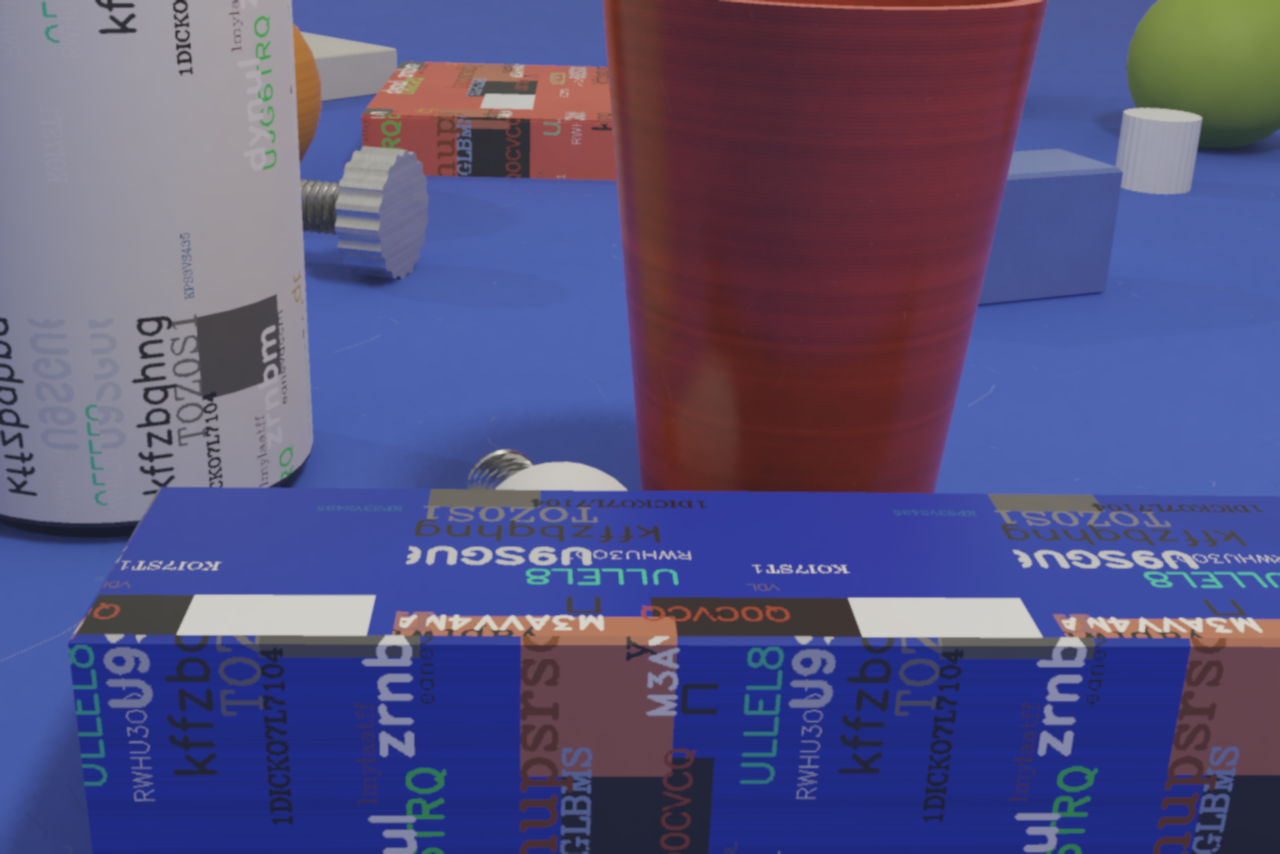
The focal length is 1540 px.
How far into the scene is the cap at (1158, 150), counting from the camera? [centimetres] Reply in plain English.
60.4 cm or so.
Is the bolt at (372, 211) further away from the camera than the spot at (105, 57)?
yes
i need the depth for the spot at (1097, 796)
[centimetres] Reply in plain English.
Roughly 20.3 cm.
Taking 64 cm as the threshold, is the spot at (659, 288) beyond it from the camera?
no
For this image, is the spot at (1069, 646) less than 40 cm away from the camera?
yes
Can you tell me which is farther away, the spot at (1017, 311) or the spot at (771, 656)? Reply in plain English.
My answer is the spot at (1017, 311).
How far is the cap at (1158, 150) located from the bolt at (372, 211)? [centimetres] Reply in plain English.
Best guess: 32.6 cm.
